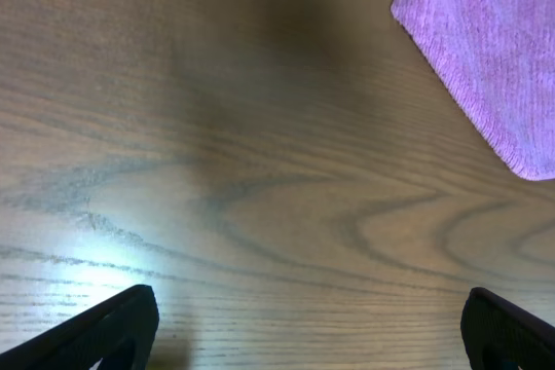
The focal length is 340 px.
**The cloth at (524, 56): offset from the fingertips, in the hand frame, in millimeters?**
right: 213, up: 44 and forward: 276

